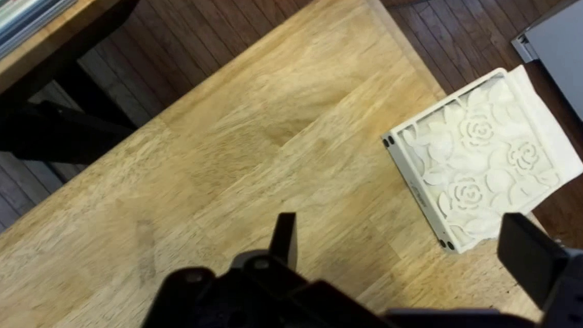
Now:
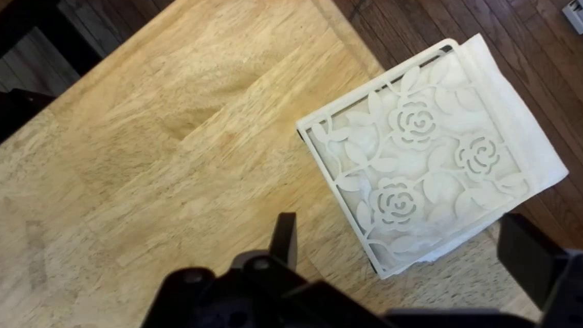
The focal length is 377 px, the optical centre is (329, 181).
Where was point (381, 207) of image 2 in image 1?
[457, 197]
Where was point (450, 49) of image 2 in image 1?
[501, 75]
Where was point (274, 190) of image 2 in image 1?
[360, 188]
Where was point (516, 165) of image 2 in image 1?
[550, 163]
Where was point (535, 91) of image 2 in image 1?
hidden
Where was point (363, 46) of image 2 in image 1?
[427, 70]
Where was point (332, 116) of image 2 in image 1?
[418, 125]
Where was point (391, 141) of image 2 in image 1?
[462, 145]
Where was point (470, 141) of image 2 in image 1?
[518, 145]
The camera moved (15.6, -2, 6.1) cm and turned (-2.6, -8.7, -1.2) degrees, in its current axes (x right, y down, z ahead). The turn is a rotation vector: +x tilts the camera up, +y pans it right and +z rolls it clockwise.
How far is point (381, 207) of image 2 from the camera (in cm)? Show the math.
In image 1: (457, 197)
Lens distortion: small
With the camera's turn undone = (457, 197) rotated by (2.6, 8.7, 1.2) degrees = (524, 184)
Disparity in x = 524 - 381 = 143 px
Pixels from centre = 524 - 329 = 195 px
Depth = (focal length × move right - pixels from centre × move ahead) / disparity = (377 × 15.6 - 195 × 6.1) / 143 = (5881.2 - 1189.5) / 143 = 4691.7 / 143 = 32.8 cm
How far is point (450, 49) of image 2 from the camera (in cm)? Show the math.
In image 1: (501, 75)
Lens distortion: small
With the camera's turn undone = (501, 75) rotated by (2.6, 8.7, 1.2) degrees = (582, 51)
Disparity in x = 582 - 450 = 132 px
Pixels from centre = 582 - 329 = 253 px
Depth = (focal length × move right - pixels from centre × move ahead) / disparity = (377 × 15.6 - 253 × 6.1) / 132 = (5881.2 - 1543.3) / 132 = 4337.9 / 132 = 32.9 cm
